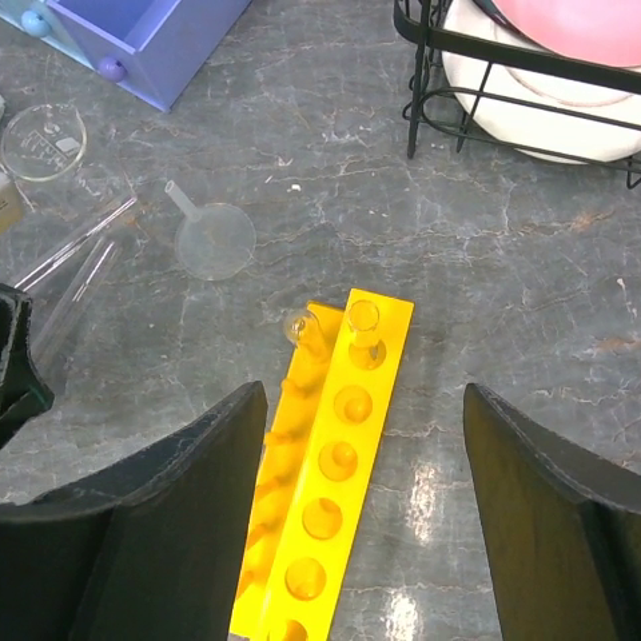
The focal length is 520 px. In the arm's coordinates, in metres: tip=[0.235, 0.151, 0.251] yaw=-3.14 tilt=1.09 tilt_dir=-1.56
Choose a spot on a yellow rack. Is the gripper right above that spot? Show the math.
Yellow rack: at (334, 508)
Going straight down, the gripper lands at: (370, 418)
Offset right in the picture ≈ -0.021 m
Offset up in the picture ≈ -0.048 m
Picture right, in the arm's axes = (cos(yaw), sin(yaw)) = (cos(-3.14), sin(-3.14)) = (-1.000, -0.002)
Picture up, in the arm's axes = (-sin(yaw), cos(yaw)) = (0.002, -1.000)
Move = offset right × picture right + offset up × picture up = -0.021 × (-1.000, -0.002) + (-0.048) × (0.002, -1.000) = (0.021, 0.048) m
Target = tip + move = (0.235, 0.151) + (0.021, 0.048) = (0.256, 0.199) m
Distance to move = √(0.021² + 0.048²) = 0.052 m
Lined up (within 0.02 m)? 0.052 ≥ 0.02, so no
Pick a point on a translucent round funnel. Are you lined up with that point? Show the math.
Translucent round funnel: at (210, 239)
Going straight down, the gripper lands at: (370, 418)
Offset right in the picture ≈ -0.127 m
Offset up in the picture ≈ 0.143 m
Picture right, in the arm's axes = (cos(yaw), sin(yaw)) = (cos(-3.14), sin(-3.14)) = (-1.000, -0.002)
Picture up, in the arm's axes = (-sin(yaw), cos(yaw)) = (0.002, -1.000)
Move = offset right × picture right + offset up × picture up = -0.127 × (-1.000, -0.002) + 0.143 × (0.002, -1.000) = (0.127, -0.143) m
Target = tip + move = (0.235, 0.151) + (0.127, -0.143) = (0.362, 0.008) m
Distance to move = √(0.127² + (-0.143)²) = 0.191 m
Lined up (within 0.02 m)? 0.191 ≥ 0.02, so no
